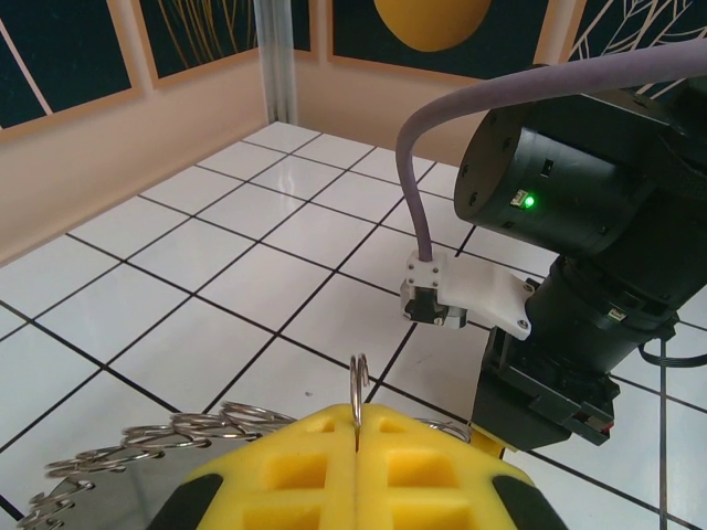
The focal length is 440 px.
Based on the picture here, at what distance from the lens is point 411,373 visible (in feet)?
1.162

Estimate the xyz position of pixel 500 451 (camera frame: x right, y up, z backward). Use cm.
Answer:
(10.4, -12.7, -30.1)

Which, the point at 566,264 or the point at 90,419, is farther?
the point at 90,419

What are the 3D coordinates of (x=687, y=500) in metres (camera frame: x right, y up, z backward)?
(0.217, -0.150, -0.280)

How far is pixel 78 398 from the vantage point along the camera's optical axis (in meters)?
0.330

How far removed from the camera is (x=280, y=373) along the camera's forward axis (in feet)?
1.150

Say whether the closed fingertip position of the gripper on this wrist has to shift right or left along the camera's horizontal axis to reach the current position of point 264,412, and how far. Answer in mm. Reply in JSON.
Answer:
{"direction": "left", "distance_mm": 64}

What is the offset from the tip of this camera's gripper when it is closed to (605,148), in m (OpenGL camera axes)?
(0.096, 0.080, -0.073)

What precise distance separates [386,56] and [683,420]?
1.925 feet

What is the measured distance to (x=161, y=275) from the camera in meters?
0.440

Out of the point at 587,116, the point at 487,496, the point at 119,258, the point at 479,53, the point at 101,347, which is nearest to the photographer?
the point at 487,496

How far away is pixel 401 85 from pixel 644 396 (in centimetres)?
53.3

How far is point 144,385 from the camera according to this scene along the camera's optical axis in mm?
339

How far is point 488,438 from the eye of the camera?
0.305m

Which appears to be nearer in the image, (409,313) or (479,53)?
(409,313)

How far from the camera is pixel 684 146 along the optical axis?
158mm

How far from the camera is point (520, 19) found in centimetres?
55.2

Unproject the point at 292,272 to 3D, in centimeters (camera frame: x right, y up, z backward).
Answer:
(-6.1, -0.5, -44.9)

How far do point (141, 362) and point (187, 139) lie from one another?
40.8 centimetres

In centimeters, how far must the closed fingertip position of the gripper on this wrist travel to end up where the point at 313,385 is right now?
25.8

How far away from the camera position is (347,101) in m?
0.738

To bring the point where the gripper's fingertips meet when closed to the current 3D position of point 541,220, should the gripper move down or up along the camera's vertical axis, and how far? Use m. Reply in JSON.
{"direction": "up", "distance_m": 0.054}

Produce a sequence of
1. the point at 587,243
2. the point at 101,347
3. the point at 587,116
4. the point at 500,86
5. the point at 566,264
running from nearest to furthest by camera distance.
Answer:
the point at 500,86 < the point at 587,116 < the point at 587,243 < the point at 566,264 < the point at 101,347

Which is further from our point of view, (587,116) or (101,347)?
(101,347)

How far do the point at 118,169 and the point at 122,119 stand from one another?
0.063 meters

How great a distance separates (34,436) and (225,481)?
32.9 centimetres

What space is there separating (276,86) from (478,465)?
31.30 inches
